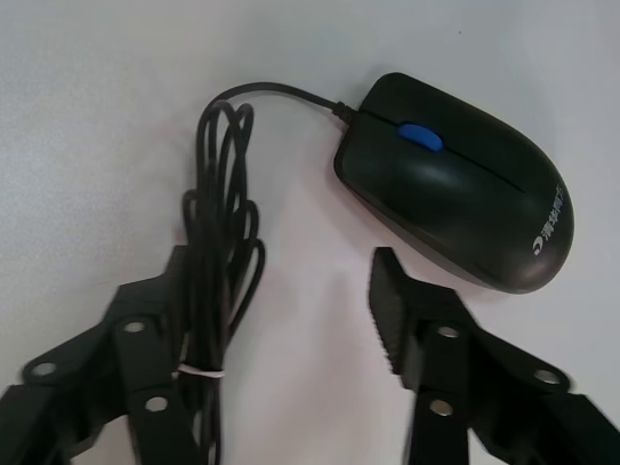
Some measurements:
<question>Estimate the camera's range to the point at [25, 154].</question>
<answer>about 16.4 centimeters</answer>
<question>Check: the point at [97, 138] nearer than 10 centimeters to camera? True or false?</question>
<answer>false</answer>
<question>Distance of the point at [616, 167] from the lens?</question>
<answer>about 25.3 centimeters</answer>
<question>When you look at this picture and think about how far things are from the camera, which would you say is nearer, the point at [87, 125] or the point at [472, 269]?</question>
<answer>the point at [87, 125]</answer>
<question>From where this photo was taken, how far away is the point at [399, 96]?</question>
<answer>about 19.4 centimeters</answer>
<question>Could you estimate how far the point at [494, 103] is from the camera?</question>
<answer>about 23.3 centimeters</answer>
